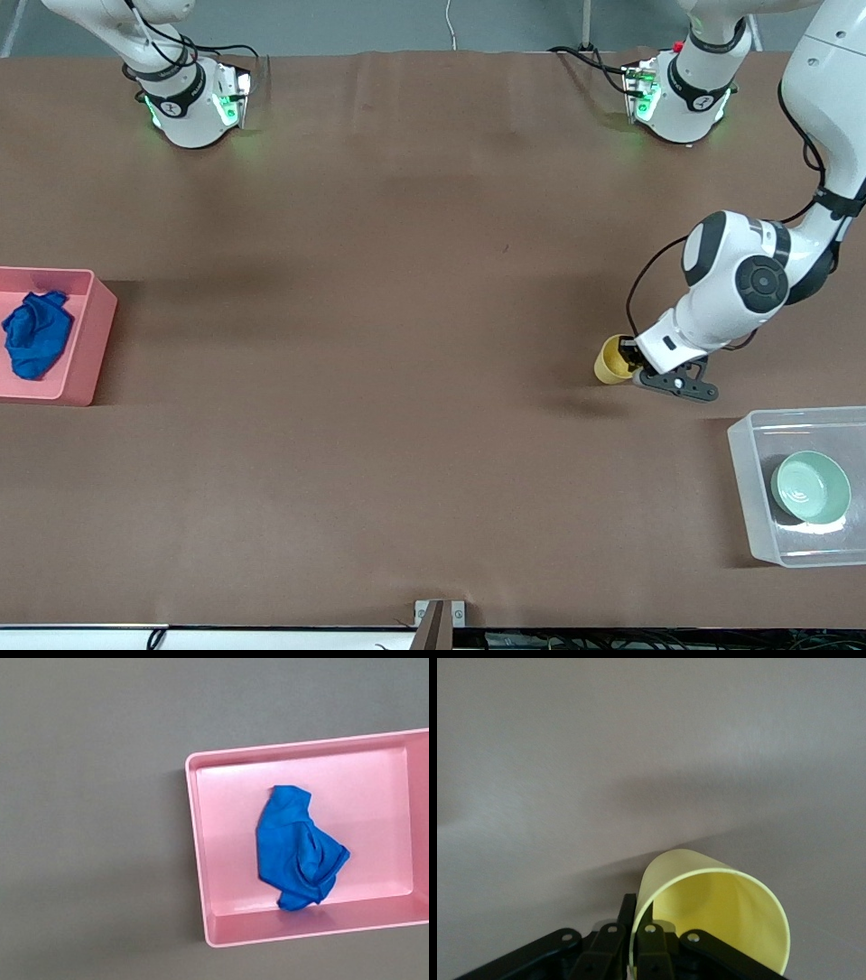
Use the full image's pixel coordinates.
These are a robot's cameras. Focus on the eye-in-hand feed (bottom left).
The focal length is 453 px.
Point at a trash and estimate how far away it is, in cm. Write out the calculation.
Position in the image: (298, 847)
Edges: (265, 806), (325, 897)
Span in pixels = √((325 − 265)² + (897 − 806)²) = 109 px
Real span ≈ 15.1 cm
Depth = focal length × real span ÷ span in pixels = 453 × 15.1 ÷ 109 = 62.8 cm
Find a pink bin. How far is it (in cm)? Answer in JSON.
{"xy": [323, 931], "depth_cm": 57.0}
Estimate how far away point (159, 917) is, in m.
0.659
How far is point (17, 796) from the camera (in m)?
0.630
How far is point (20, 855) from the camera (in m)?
0.642
